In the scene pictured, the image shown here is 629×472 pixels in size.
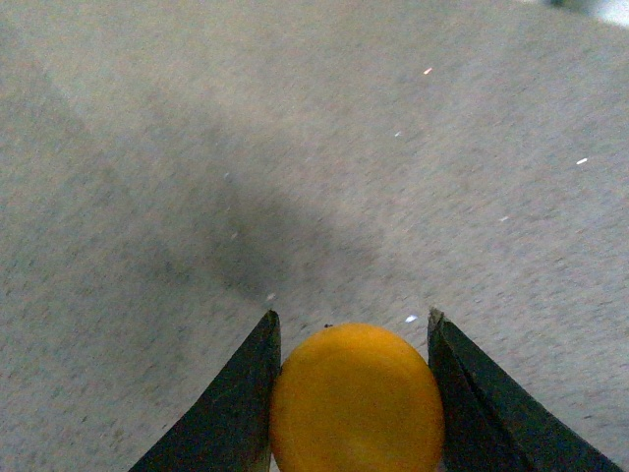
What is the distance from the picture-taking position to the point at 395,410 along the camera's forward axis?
7.8cm

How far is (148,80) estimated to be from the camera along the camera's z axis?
1.259 feet

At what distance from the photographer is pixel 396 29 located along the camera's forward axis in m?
0.432

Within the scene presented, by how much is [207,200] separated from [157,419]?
16.1 cm

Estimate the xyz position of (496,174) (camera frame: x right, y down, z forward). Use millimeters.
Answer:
(154, -57, 329)

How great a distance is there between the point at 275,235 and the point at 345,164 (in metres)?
0.089

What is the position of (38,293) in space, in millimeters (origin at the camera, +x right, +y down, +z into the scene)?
(-192, 36, 271)

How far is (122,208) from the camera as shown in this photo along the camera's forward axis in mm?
308

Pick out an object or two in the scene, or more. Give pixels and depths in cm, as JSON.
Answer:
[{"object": "yellow button", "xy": [356, 398], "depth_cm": 7.9}, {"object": "speckled grey table", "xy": [148, 147], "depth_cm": 34.0}]

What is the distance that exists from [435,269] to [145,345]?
205 mm

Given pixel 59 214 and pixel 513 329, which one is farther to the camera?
pixel 59 214

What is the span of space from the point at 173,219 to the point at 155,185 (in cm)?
3.9

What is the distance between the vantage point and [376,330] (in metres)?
0.088

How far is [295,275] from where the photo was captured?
0.280 meters

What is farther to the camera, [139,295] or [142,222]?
[142,222]

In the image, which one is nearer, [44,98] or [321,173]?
[321,173]

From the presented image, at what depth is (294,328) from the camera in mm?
261

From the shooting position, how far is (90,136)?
1.136 feet
